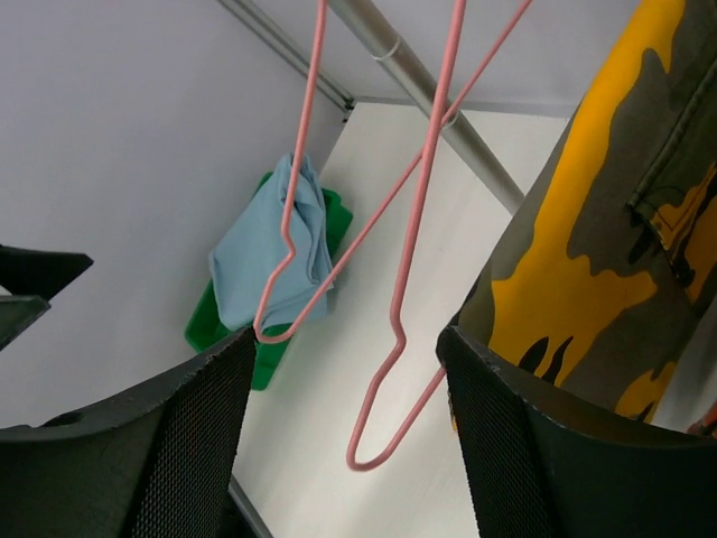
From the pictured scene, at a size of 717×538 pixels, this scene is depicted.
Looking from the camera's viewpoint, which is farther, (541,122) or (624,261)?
(541,122)

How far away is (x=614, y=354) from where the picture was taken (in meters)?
0.282

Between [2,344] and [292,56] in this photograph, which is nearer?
[2,344]

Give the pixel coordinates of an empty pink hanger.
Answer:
[394, 359]

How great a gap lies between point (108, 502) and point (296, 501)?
647 mm

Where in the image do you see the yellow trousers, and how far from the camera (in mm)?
(605, 248), 235 mm

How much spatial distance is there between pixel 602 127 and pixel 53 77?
719 millimetres

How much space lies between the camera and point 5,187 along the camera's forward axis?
0.626 metres

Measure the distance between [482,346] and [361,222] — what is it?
2.053 ft

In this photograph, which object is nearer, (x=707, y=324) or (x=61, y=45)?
(x=707, y=324)

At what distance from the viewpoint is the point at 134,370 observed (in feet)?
2.755

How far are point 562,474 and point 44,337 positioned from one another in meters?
0.863

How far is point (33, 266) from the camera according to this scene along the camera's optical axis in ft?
1.288

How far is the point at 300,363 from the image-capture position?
2.361 feet

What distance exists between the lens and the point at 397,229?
2.239 feet

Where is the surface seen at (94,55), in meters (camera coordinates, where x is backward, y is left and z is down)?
(-0.641, 0.390, -0.321)

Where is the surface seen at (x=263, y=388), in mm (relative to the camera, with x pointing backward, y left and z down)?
(-750, 162, 197)

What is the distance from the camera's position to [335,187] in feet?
2.678

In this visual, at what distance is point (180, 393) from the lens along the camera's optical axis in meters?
0.088
